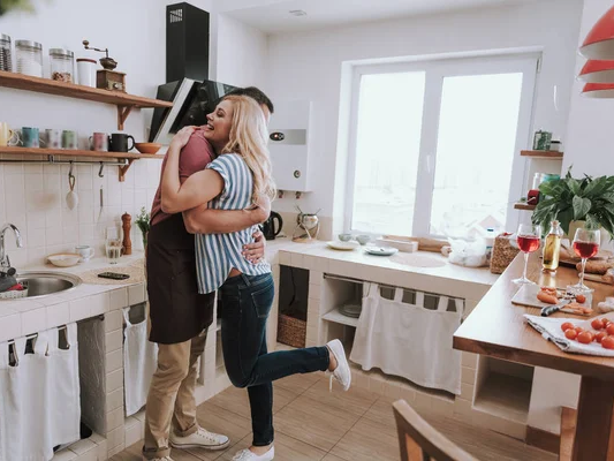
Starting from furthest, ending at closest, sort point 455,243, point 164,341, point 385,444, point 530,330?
point 455,243 → point 385,444 → point 164,341 → point 530,330

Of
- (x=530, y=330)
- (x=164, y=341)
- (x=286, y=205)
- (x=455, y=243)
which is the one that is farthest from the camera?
(x=286, y=205)

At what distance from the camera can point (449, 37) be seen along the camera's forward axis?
2.98m

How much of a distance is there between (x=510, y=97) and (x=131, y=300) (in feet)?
8.28

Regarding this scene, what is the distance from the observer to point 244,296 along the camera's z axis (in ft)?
5.84

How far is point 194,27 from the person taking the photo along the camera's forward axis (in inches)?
110

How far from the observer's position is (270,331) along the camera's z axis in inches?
121

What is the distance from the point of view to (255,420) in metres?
2.05

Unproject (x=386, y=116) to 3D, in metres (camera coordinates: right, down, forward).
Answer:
(0.57, -0.82, 3.40)

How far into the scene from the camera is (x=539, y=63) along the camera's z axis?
9.37 feet

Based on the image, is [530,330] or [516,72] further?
[516,72]

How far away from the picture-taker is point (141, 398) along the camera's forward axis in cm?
218

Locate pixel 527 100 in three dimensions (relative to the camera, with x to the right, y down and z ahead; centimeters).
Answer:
(135, -79, 291)

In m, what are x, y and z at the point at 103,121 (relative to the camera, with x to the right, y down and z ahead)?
(-1.13, -0.60, 2.54)

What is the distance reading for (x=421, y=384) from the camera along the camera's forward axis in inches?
104

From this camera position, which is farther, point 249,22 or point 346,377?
point 249,22

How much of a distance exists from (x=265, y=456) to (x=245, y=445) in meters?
0.19

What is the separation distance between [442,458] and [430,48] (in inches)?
112

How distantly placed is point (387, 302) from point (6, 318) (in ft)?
6.21

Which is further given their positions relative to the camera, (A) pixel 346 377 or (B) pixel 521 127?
(B) pixel 521 127

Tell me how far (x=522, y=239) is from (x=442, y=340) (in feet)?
3.55

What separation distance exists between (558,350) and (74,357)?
169cm

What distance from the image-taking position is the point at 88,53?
7.91 feet
